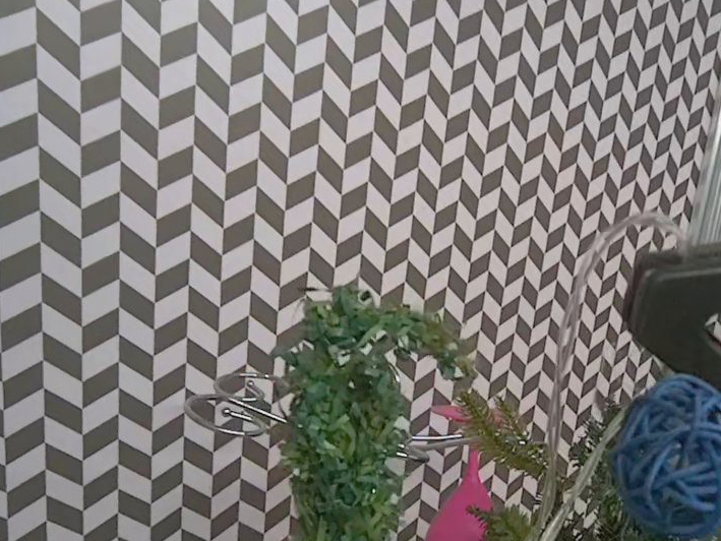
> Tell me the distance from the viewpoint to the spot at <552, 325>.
I'd estimate 30.4 in.
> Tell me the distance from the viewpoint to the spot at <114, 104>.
I'd estimate 20.8 in.
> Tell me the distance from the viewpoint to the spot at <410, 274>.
I'd estimate 26.3 in.
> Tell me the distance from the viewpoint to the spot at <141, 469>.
I'd estimate 22.5 in.
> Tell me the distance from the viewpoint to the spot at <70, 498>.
I'd estimate 21.6 in.
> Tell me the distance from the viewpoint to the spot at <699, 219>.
I'd estimate 33.0 in.
